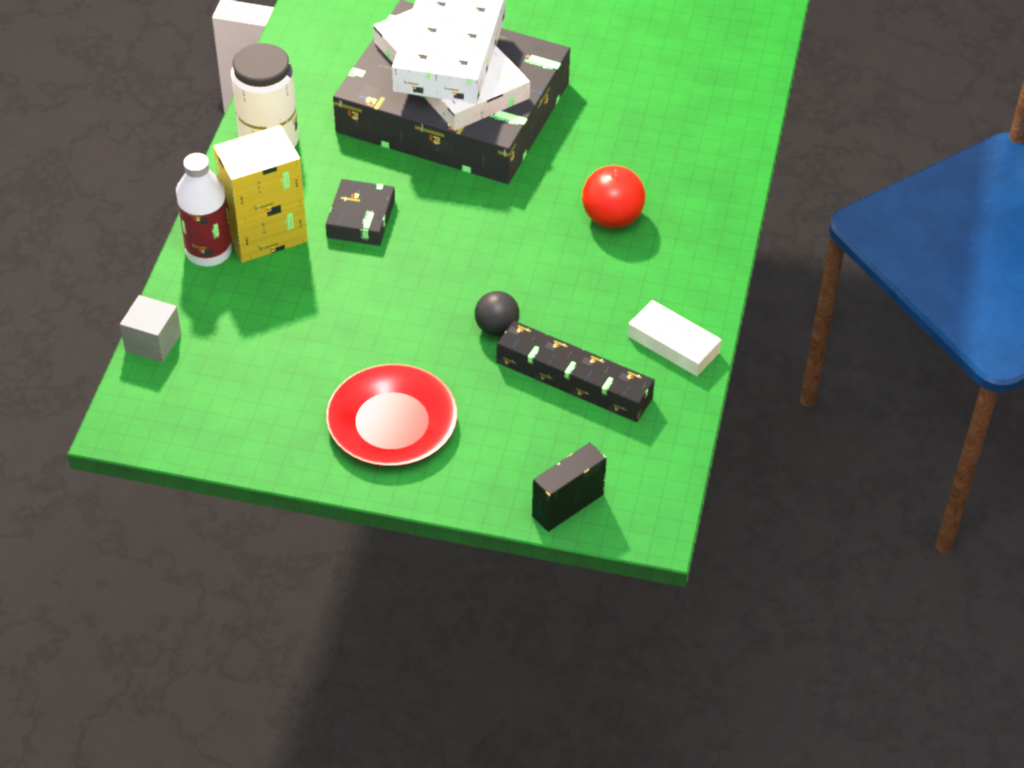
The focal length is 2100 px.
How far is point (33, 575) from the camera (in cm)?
353.6
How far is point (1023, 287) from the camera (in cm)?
335.8
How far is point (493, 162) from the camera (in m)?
2.79
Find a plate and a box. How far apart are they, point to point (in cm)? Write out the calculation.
Plate: pixel (391, 414), depth ≈ 255.3 cm
Box: pixel (568, 486), depth ≈ 241.0 cm
Difference across the image ≈ 22.6 cm
Depth difference = 255.3 - 241.0 = 14.3 cm
Distance = √(difference across the image² + depth difference²) = √(22.6² + 14.3²) = 26.7 cm
